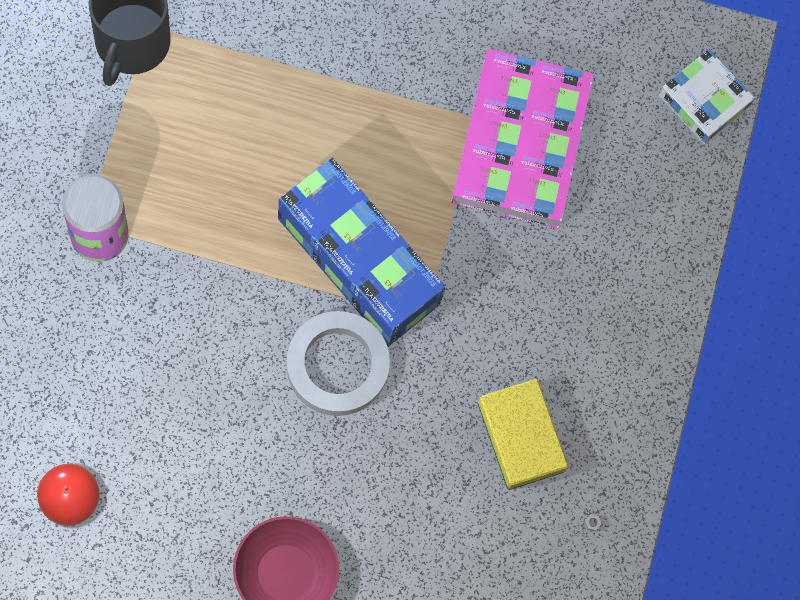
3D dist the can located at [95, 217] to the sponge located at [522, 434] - 0.5 m.
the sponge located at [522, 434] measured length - 0.1 m.
